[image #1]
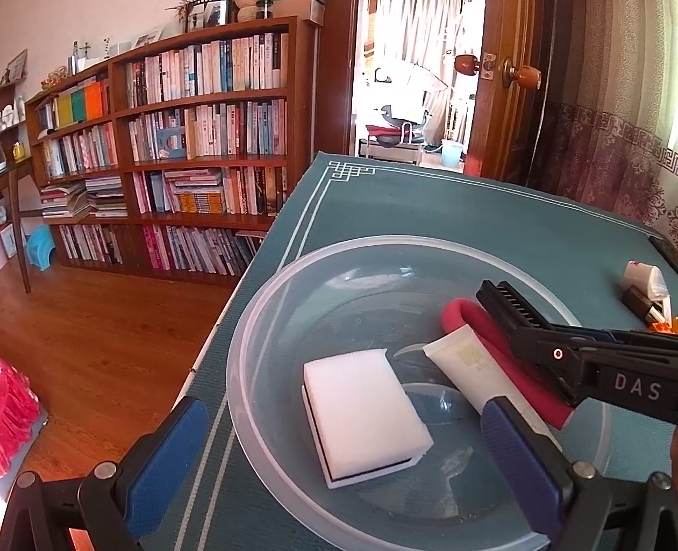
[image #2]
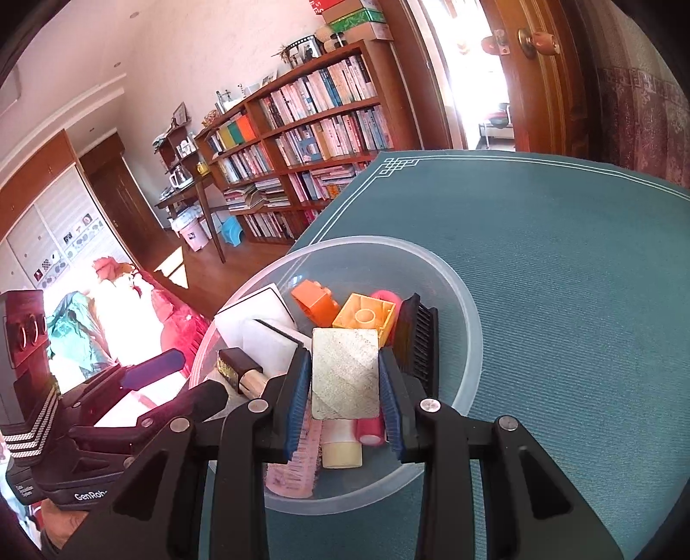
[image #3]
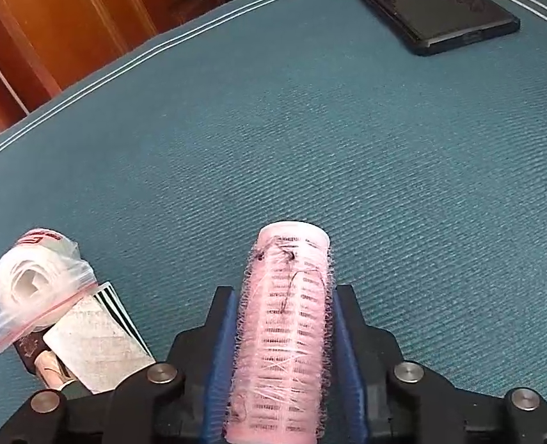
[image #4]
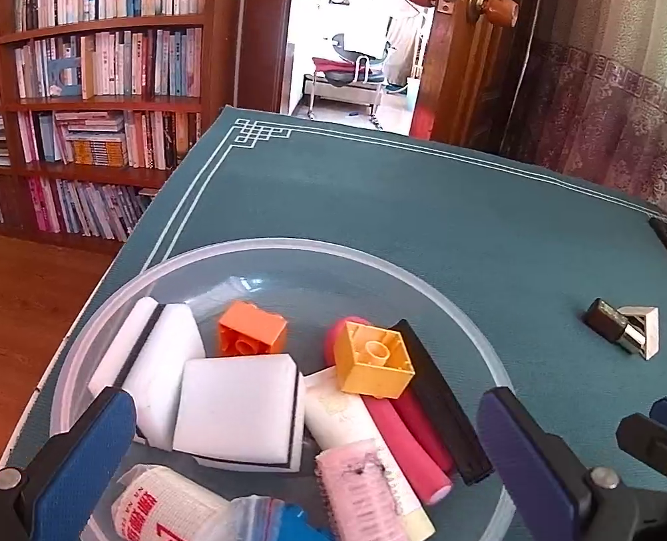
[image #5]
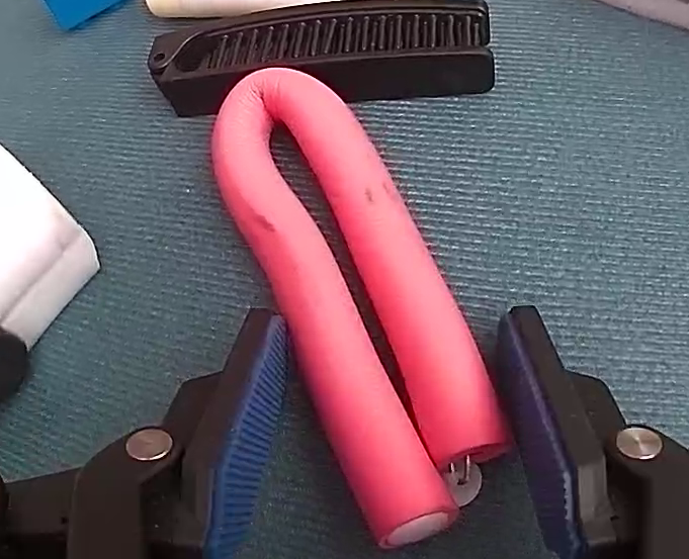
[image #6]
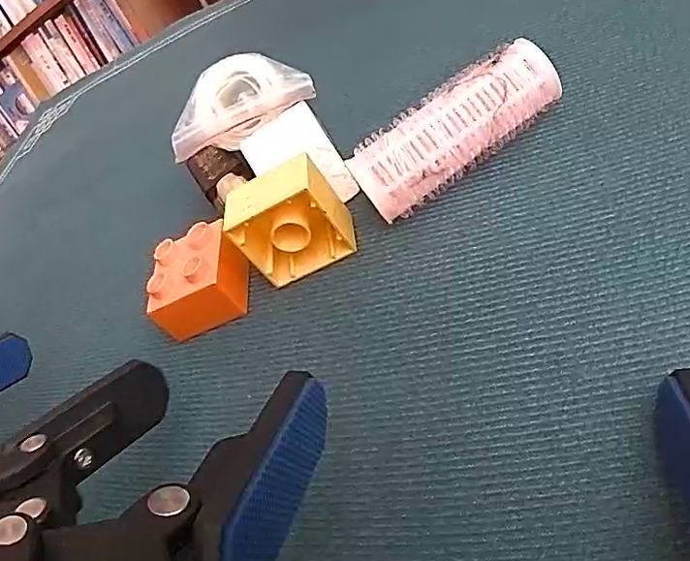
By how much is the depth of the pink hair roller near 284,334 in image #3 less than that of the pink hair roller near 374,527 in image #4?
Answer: 22 mm.
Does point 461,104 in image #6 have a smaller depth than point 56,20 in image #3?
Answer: Yes.
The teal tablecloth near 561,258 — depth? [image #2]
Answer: About 175 mm.
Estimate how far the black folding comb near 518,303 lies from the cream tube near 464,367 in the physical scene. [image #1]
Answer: About 59 mm.
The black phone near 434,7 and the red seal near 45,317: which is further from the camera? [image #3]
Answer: The black phone.
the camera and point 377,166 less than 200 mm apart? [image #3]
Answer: Yes.
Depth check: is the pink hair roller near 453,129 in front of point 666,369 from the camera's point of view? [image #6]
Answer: No.
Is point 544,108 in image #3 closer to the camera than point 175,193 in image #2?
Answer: Yes.
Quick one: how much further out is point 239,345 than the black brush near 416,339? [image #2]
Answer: About 45 mm.
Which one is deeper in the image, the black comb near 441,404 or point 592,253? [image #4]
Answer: Point 592,253.
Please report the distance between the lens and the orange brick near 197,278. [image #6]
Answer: About 193 mm.
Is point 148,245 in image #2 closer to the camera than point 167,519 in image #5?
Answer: No.
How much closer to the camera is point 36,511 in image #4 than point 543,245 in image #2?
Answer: 143 mm.
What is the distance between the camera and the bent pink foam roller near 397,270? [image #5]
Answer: About 122 mm.
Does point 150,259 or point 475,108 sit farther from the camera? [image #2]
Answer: Point 150,259.
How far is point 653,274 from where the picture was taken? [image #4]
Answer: About 379 mm.
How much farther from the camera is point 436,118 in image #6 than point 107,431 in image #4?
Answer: 86 mm.
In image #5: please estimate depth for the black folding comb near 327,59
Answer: About 155 mm.
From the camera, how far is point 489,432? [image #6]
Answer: About 130 mm.
